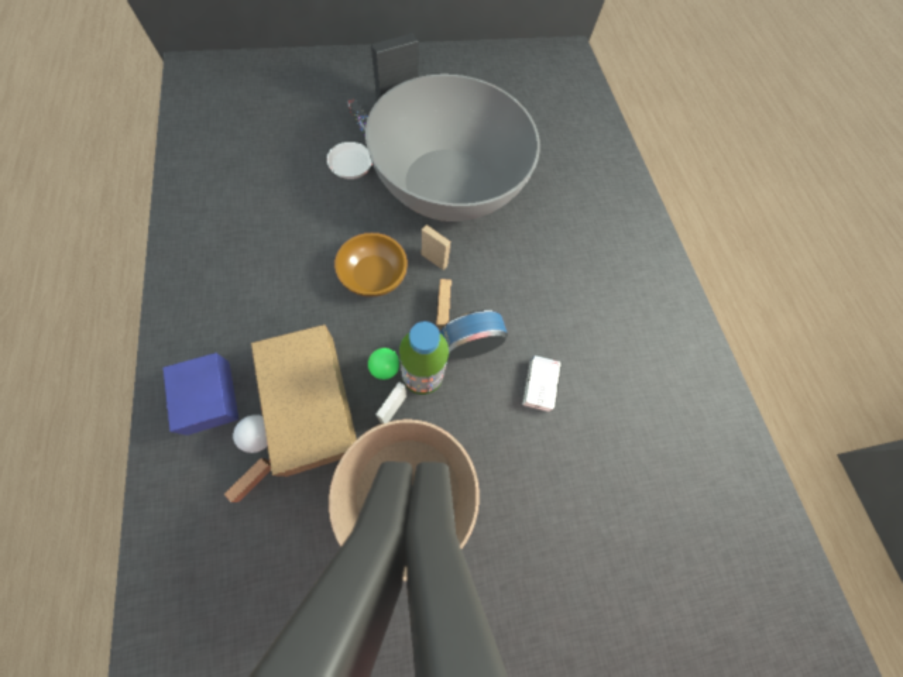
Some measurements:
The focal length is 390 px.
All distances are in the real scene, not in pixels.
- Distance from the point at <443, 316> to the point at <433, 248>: 10.4 centimeters
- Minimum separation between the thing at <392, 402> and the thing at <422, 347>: 0.9 centimeters
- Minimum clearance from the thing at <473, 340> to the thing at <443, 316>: 0.9 centimeters
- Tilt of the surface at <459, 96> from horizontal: 71 degrees
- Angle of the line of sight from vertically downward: 21 degrees
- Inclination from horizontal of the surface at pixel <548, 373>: 0 degrees
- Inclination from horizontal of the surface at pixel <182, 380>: 0 degrees
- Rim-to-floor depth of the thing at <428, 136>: 9.3 centimeters
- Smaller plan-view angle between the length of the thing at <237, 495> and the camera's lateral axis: 49 degrees
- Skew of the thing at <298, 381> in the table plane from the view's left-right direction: 72 degrees
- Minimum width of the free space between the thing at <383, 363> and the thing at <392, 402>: 2.1 centimeters
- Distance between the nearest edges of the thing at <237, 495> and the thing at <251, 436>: 0.9 centimeters
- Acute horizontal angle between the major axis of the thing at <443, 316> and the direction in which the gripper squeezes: 88 degrees
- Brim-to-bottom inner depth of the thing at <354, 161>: 1.0 centimeters
